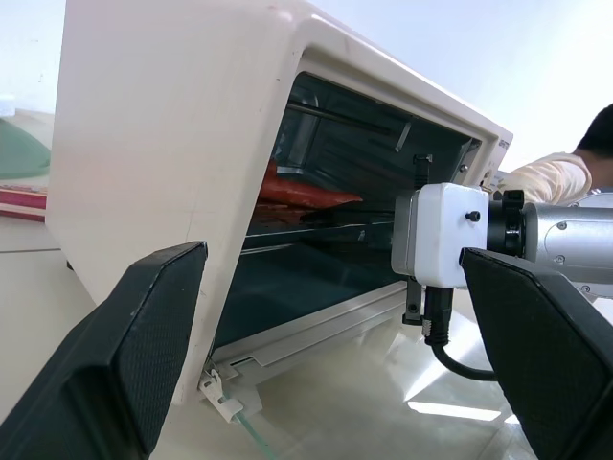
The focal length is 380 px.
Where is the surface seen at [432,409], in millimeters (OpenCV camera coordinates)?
(90, 128, 267)

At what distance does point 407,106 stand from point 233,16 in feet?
0.291

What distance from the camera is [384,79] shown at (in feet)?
0.506

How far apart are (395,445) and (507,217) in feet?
0.498

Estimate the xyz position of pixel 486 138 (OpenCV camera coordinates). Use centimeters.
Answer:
(14.3, -7.3, 29.8)

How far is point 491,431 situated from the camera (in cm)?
26.5

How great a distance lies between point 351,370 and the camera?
277mm

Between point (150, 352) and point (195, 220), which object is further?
point (195, 220)

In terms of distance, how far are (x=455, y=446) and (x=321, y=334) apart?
4.67 inches

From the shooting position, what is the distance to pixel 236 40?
137mm

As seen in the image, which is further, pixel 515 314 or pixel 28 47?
pixel 28 47

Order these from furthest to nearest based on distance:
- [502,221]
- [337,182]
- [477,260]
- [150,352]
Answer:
1. [337,182]
2. [502,221]
3. [477,260]
4. [150,352]

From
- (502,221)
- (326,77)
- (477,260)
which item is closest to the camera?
(477,260)

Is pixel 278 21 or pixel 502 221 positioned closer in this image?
pixel 278 21

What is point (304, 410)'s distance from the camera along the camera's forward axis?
0.763ft

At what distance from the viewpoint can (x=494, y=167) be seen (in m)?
0.331

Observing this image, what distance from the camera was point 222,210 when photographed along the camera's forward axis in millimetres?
146

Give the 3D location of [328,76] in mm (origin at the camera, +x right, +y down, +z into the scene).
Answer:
(8, -56, 137)

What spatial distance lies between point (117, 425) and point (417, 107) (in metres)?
0.174

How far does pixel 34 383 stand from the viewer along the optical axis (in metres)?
0.055

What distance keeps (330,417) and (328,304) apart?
0.265 ft

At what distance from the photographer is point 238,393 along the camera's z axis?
0.186m

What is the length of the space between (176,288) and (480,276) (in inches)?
2.85
